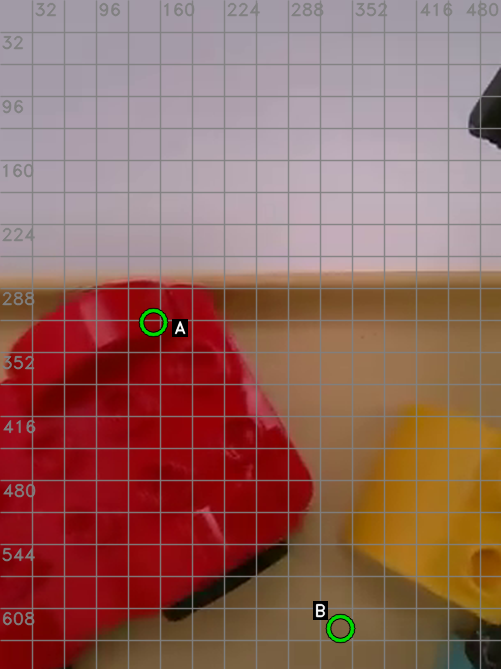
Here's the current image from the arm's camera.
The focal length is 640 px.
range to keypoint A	12 cm.
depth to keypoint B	13 cm.
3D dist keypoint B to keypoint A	7 cm.
